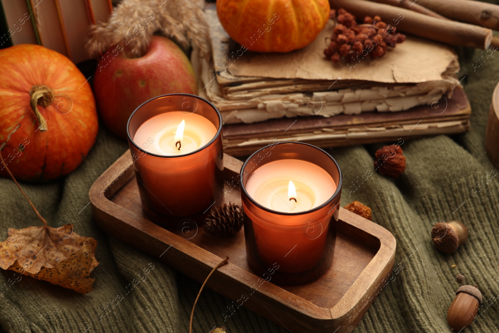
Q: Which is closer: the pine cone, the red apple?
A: The pine cone.
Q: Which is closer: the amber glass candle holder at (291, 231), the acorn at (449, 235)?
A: The amber glass candle holder.
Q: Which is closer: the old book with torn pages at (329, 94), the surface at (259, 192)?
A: The surface at (259, 192).
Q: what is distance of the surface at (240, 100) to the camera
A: 23.0 inches.
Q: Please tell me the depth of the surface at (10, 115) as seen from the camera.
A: 20.7 inches.
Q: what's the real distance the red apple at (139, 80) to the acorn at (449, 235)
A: 10.5 inches.
